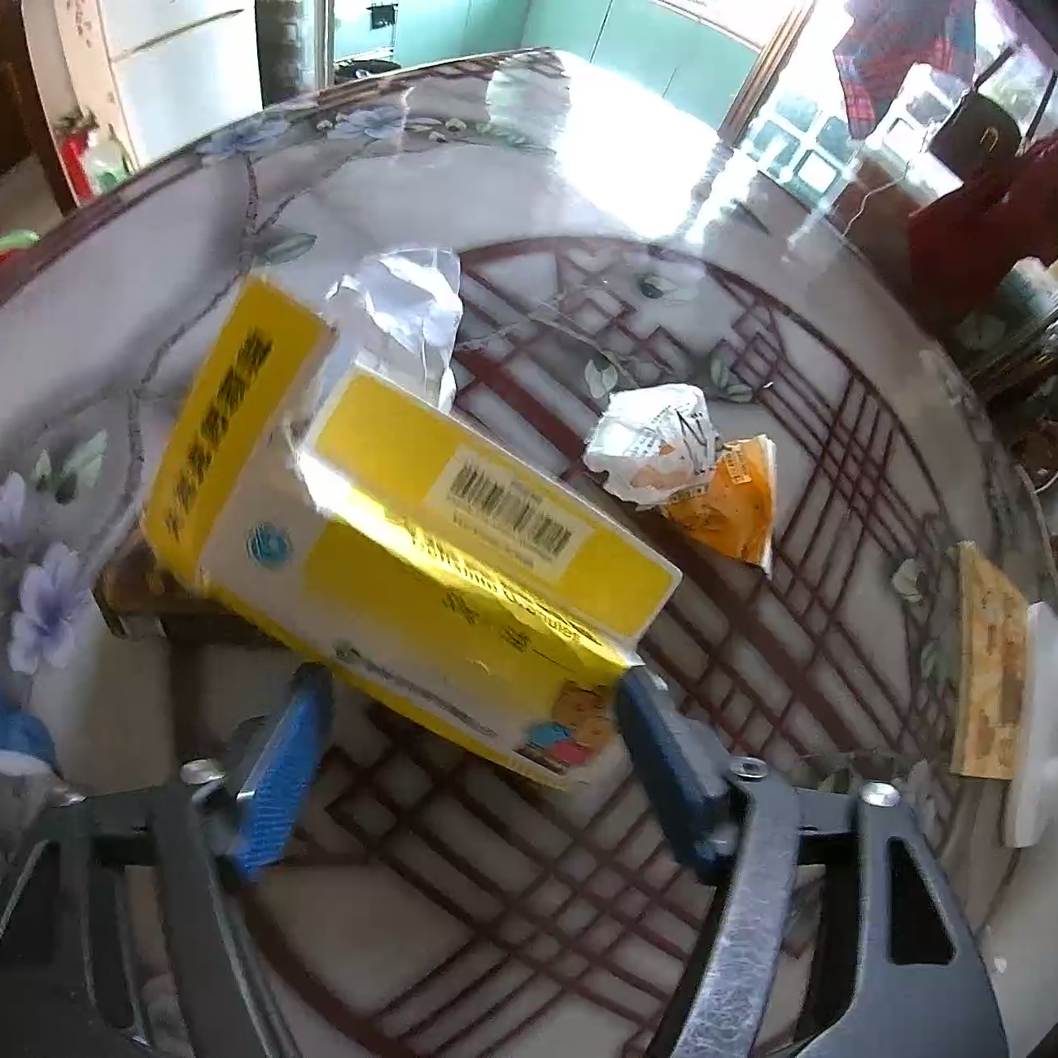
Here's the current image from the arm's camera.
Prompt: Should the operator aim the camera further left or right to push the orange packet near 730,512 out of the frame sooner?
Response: Left

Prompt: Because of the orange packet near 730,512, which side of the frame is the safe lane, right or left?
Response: Left

